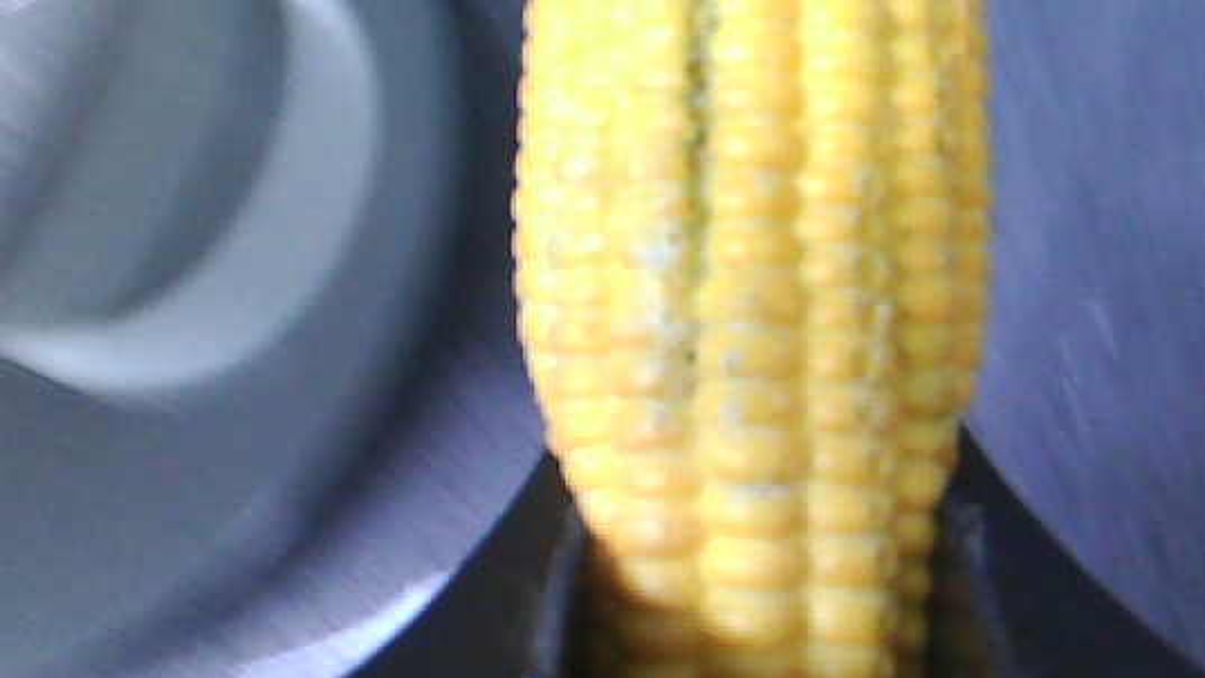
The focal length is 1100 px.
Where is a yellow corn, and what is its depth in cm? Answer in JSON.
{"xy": [750, 205], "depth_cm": 7.6}
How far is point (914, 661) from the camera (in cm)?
7.4
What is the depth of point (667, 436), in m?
0.07
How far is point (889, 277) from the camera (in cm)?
7.9
